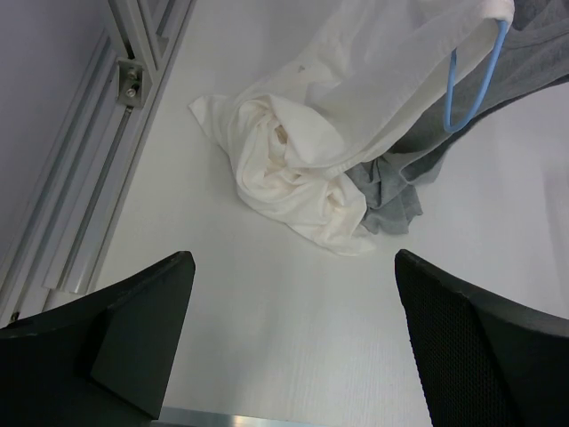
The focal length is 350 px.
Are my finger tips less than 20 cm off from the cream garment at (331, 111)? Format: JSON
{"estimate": false}

